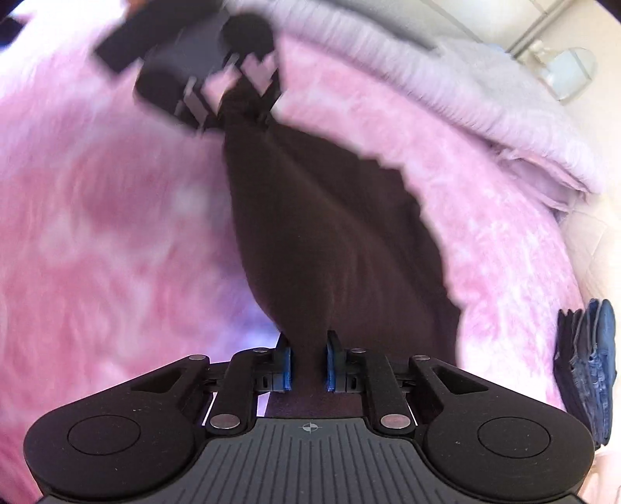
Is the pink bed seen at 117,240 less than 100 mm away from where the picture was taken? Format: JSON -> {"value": false}
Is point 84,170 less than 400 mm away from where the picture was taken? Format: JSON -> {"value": true}
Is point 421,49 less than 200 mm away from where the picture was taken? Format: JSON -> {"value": false}
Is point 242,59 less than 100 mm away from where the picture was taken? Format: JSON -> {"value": false}
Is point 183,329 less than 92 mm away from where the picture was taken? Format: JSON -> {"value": false}
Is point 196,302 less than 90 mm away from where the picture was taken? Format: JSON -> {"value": false}
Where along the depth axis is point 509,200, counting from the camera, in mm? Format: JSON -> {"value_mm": 539}
